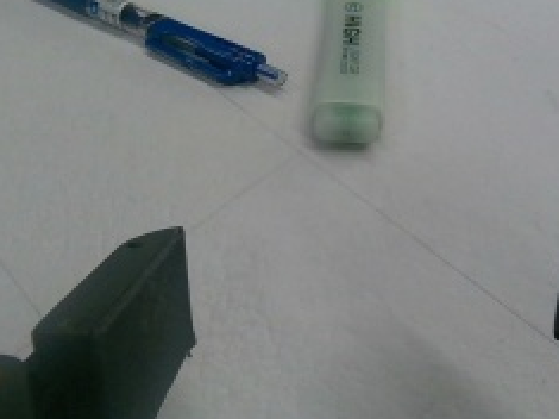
| the surface at (x=486, y=32) observed depth | 212 mm |
| more distant: the surface at (x=334, y=348) or the surface at (x=312, y=229) | the surface at (x=312, y=229) |
| the surface at (x=495, y=355) range from camera | 130 mm |
